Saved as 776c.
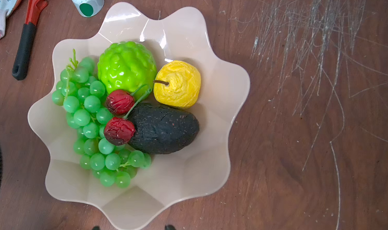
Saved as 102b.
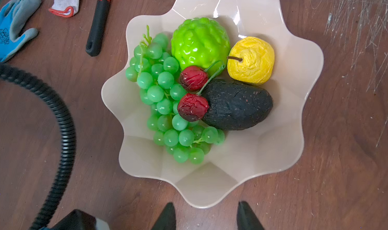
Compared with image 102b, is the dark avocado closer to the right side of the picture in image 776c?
no

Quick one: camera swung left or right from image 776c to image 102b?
left

